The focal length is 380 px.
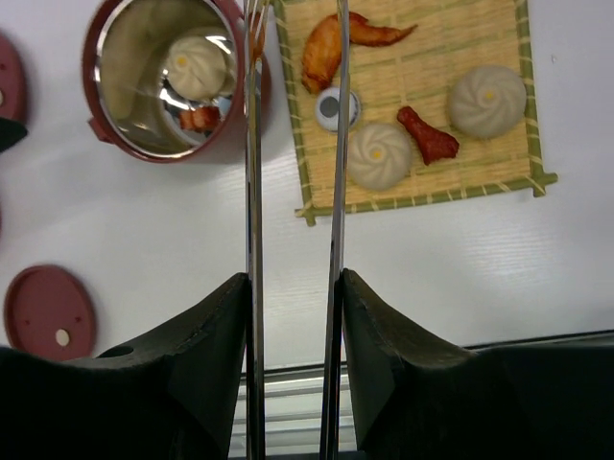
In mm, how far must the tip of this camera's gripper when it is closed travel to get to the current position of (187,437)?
84

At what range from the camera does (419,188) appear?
0.35 metres

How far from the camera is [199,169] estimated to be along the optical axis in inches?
15.88

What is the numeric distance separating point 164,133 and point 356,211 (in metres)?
0.21

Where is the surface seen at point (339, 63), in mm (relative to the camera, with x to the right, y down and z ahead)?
(27, -153, 341)

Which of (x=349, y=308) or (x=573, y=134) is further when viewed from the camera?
(x=573, y=134)

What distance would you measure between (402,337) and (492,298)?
31.2cm

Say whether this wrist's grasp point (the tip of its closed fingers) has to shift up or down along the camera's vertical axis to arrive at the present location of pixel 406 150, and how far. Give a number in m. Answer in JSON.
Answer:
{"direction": "up", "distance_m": 0.089}

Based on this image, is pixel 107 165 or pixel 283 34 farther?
pixel 107 165

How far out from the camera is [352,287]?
0.404 feet

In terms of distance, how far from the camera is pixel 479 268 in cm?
35.2

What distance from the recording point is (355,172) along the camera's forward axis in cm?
33.1

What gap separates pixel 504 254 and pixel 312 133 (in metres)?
0.21

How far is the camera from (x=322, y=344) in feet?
1.31

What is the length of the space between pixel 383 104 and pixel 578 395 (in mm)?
344

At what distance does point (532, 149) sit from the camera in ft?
1.02

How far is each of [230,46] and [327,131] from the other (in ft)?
0.41

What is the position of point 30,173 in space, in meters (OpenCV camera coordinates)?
(-0.340, -0.072, 0.457)

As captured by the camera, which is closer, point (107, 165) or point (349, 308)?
point (349, 308)

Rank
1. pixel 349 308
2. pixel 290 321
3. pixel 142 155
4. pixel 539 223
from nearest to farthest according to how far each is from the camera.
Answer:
pixel 349 308, pixel 142 155, pixel 539 223, pixel 290 321

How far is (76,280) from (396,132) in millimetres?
410

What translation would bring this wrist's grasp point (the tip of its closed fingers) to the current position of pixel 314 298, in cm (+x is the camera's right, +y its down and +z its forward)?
(1.1, 4.9, 24.6)

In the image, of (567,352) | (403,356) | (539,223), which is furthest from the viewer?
(539,223)

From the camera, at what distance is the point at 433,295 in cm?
36.6

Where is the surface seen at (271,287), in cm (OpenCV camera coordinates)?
(-3.9, 5.8, 40.4)

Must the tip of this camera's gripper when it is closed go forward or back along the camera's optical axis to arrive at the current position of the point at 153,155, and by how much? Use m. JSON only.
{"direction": "forward", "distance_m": 0.166}

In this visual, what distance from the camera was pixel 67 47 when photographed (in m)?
0.42
